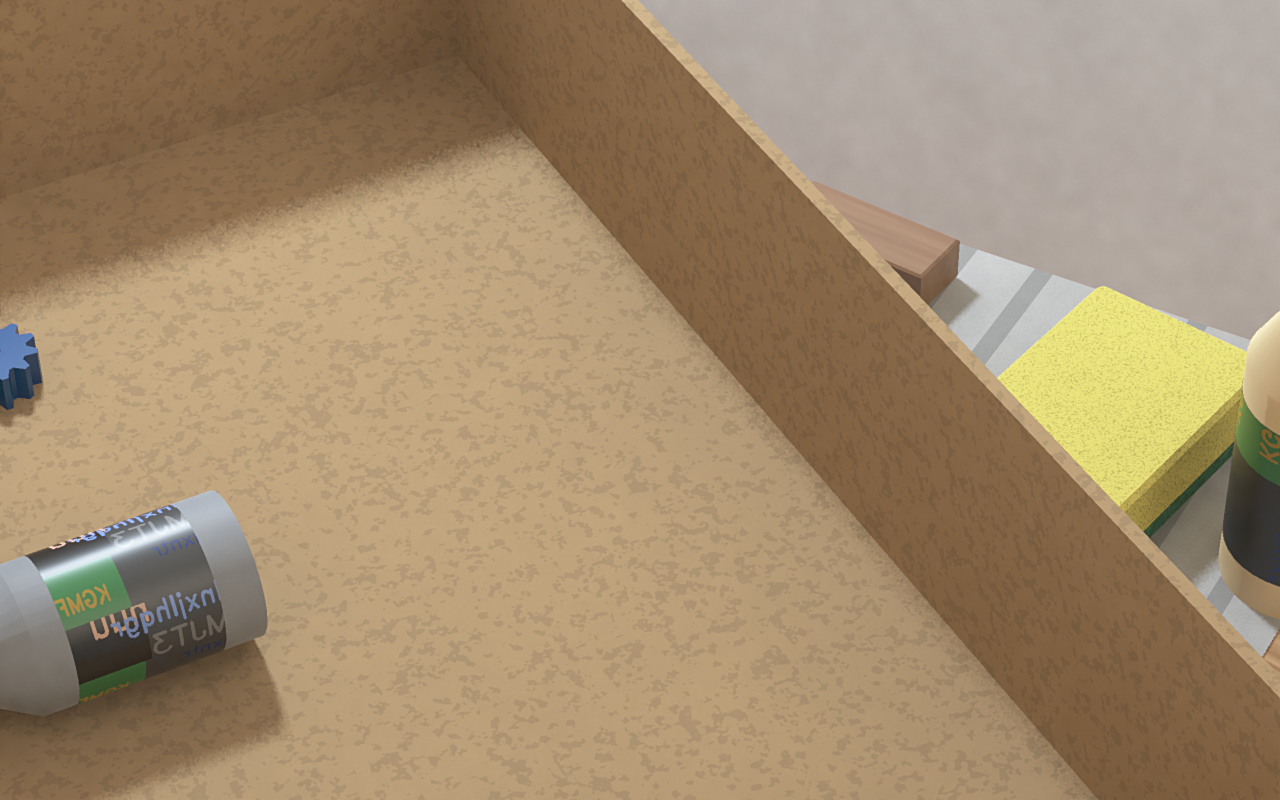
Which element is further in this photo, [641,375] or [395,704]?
[641,375]

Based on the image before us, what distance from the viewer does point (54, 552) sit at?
113.6cm

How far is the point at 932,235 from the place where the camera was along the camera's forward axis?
4.315 ft

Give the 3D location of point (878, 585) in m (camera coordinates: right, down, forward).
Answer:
(0.083, 0.064, 1.194)

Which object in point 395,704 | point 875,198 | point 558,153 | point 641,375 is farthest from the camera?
point 875,198

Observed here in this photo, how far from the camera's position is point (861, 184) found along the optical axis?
1832 millimetres

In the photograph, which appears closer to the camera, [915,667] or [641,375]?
[915,667]

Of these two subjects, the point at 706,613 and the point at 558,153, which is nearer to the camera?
the point at 706,613

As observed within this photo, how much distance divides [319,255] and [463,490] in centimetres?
14.9

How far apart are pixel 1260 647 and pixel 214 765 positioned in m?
0.356

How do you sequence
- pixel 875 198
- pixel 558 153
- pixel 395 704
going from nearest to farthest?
pixel 395 704 < pixel 558 153 < pixel 875 198

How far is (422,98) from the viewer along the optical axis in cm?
141.4

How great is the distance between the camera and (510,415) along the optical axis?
1264 mm

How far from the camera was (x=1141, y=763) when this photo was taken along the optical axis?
108.1cm

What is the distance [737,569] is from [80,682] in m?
0.232

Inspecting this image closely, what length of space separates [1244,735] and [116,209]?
1.789ft

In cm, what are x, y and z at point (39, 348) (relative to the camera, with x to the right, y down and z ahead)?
(-22.6, -1.9, 129.5)

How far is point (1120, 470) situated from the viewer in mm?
1196

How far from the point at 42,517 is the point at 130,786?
13.8 cm

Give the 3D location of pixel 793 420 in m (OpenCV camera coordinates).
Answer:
(0.056, 0.007, 1.242)

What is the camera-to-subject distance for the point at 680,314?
4.287 feet

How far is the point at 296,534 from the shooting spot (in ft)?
3.990

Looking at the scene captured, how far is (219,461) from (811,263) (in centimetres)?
23.1
